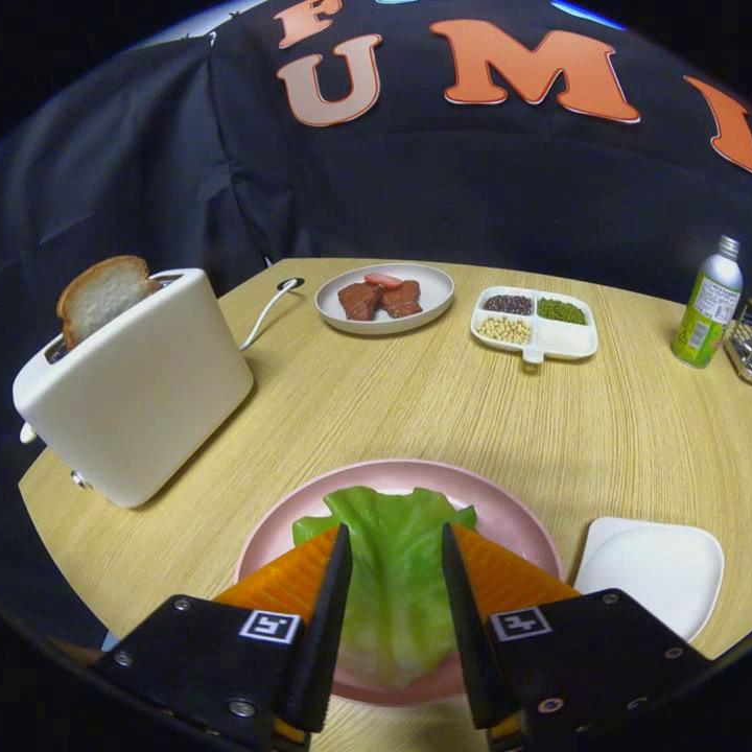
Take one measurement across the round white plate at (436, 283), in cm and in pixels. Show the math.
Real size ≈ 20.9 cm
Opposite edges: (316, 305), (453, 292)
Apparent size = √((453 − 316)² + (305 − 292)²) = 138 px
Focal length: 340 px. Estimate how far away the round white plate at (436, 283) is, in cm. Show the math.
Depth = focal length × real size / apparent size = 340 × 20.9 / 138 = 51.5 cm
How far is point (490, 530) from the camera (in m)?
0.209
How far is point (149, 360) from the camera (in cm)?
22.6
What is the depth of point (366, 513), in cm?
17.7
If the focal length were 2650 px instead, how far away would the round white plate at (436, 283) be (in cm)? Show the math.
Depth = focal length × real size / apparent size = 2650 × 20.9 / 138 = 401.3 cm
